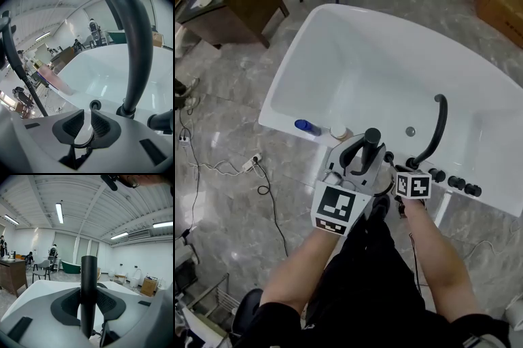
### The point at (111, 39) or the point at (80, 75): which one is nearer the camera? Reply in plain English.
The point at (80, 75).

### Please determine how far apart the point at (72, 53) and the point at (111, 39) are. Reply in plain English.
My estimate is 2.51m.

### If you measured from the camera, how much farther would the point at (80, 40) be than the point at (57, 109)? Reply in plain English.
The gap is 1.84m.

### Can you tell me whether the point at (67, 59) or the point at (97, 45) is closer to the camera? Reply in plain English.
The point at (67, 59) is nearer the lens.

